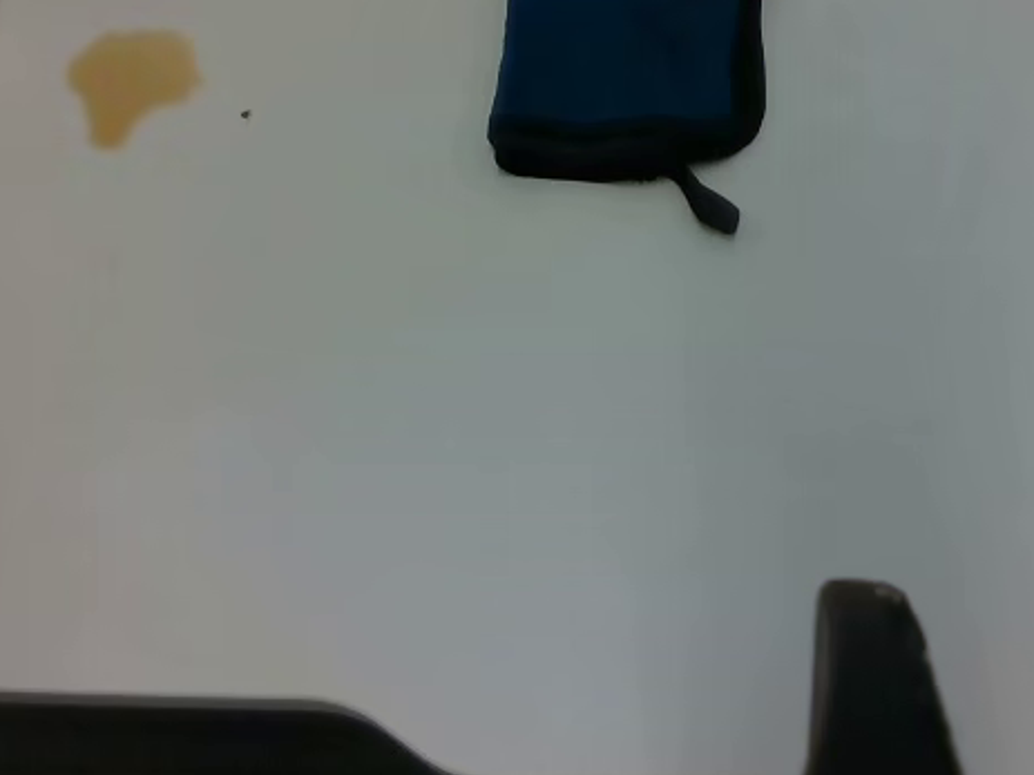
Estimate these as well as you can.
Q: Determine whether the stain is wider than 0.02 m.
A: Yes
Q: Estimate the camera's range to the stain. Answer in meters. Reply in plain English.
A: Depth: 0.582 m.
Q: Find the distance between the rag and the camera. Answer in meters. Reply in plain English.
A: It's 0.559 m away.
